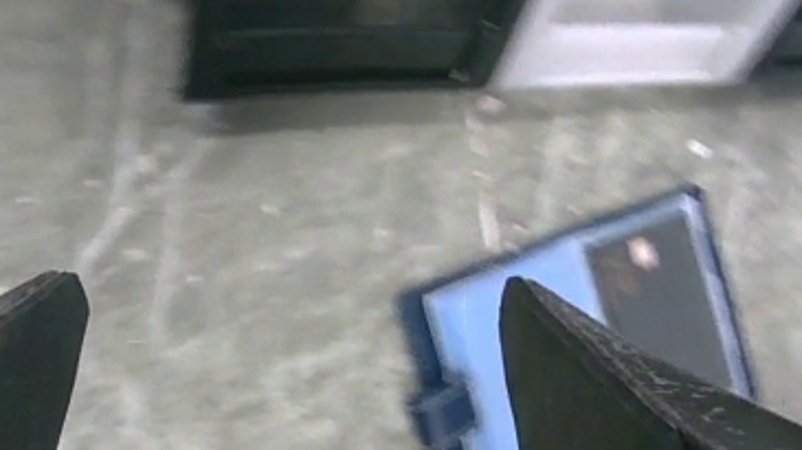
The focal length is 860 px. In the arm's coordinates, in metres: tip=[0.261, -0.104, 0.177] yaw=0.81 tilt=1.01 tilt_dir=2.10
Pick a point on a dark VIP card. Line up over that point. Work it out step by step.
Dark VIP card: at (649, 273)
Spot straight below the gripper: (146, 279)
Offset right in the image ≈ 0.212 m
Offset up in the image ≈ 0.000 m
Image right, in the arm's axes = (cos(yaw), sin(yaw)) = (cos(0.81), sin(0.81)) = (0.689, 0.724)
Image up, in the arm's axes = (-sin(yaw), cos(yaw)) = (-0.724, 0.689)
Move = offset right · image right + offset up · image up = 0.212 · (0.689, 0.724) + 0.000 · (-0.724, 0.689) = (0.146, 0.153) m
Goal = tip + move = (0.261, -0.104) + (0.146, 0.153) = (0.407, 0.049) m
Length of the move = √(0.146² + 0.153²) = 0.211 m
Lined up to begin with (within 0.02 m)? 0.211 ≥ 0.02, so no
